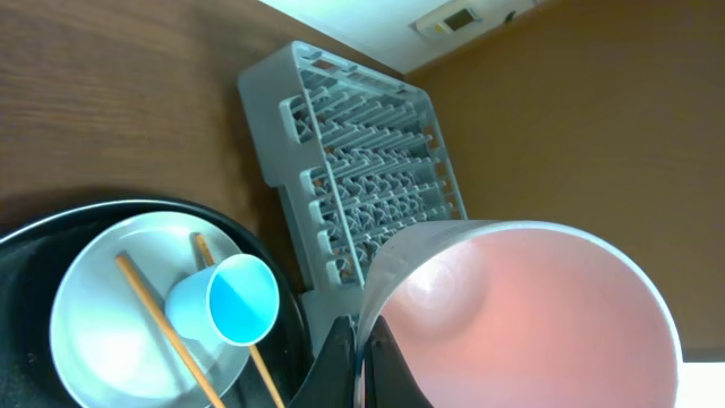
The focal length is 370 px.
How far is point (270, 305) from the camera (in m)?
0.35
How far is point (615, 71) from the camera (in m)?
0.80
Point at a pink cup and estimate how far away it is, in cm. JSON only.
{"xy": [527, 315], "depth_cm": 13.6}
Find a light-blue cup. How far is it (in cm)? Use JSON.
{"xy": [222, 304], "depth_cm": 34.8}
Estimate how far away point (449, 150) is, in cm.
94.1
